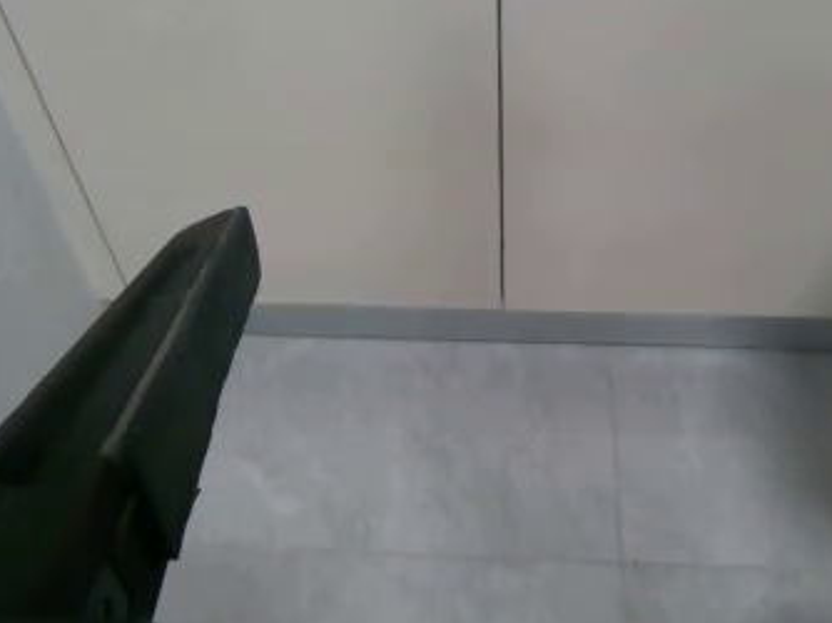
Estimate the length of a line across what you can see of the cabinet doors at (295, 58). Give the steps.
Real span ~ 41.1 cm
Edge pixels: (26, 58), (496, 58)
Span in the image = 496 - 26 = 470 px
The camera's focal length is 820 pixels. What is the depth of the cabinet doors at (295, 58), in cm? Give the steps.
Depth = focal length * real span / span in the image = 820 * 41.1 / 470 = 71.7 cm
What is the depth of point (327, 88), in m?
0.725
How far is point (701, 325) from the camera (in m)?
1.006
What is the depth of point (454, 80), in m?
0.716
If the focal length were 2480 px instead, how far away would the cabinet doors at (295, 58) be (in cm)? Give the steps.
Depth = focal length * real span / span in the image = 2480 * 41.1 / 470 = 216.9 cm
